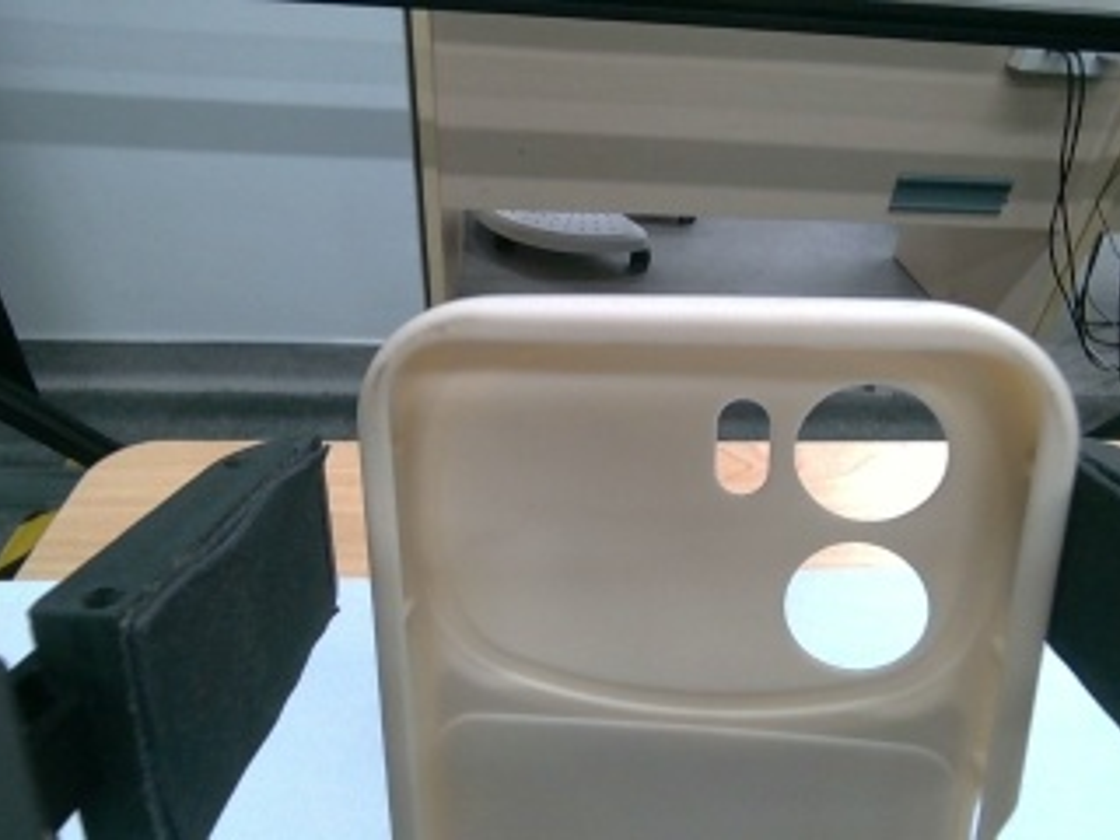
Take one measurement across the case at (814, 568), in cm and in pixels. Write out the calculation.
Physical span ≈ 7.4 cm
Endpoints: (372, 568), (1055, 568)
Apparent span = 1055 − 372 = 683 px
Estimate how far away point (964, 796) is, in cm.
9.4
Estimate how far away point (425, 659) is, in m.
0.091
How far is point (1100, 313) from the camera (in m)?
1.554
